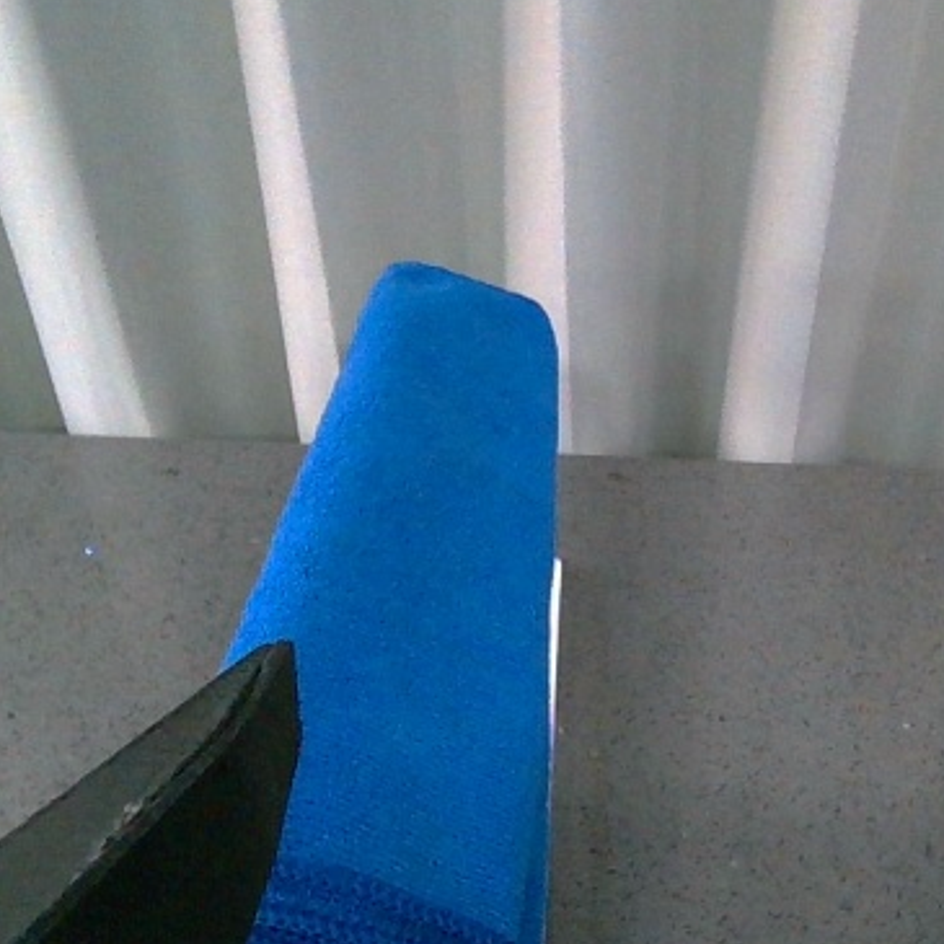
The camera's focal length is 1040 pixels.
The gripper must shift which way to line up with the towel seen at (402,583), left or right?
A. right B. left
B

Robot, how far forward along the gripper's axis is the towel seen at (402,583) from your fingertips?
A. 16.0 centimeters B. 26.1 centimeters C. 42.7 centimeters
A

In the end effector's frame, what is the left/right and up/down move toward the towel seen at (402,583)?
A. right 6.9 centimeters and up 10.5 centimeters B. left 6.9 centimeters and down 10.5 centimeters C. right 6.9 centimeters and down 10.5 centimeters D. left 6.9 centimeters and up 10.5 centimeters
B

